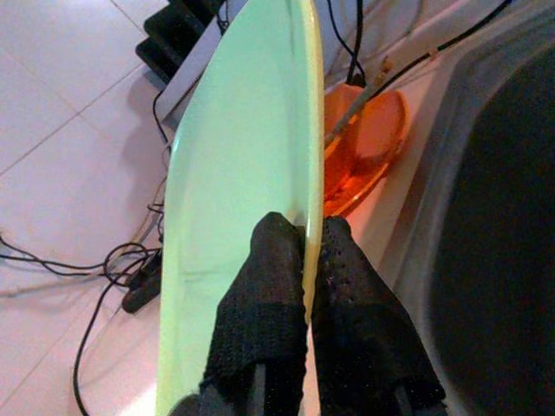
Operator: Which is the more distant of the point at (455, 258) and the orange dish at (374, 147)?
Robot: The orange dish at (374, 147) is the more distant one.
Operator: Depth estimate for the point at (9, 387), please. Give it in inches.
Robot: I'd estimate 22.5 in.
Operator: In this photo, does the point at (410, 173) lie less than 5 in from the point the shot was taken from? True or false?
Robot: False
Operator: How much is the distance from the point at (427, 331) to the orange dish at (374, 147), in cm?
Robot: It comes to 20.9 cm.
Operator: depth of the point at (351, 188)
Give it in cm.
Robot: Roughly 32.9 cm from the viewpoint.
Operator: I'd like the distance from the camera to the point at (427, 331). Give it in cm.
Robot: Around 17.9 cm.
